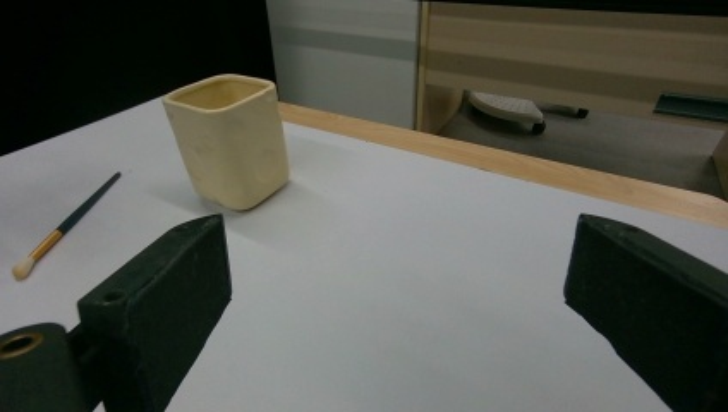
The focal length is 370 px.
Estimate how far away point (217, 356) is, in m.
0.243
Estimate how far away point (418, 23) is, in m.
1.365
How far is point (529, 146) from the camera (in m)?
1.698
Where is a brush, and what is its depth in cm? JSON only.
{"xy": [21, 270], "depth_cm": 30.8}
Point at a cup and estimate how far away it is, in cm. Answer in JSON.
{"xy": [224, 115], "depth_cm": 30.3}
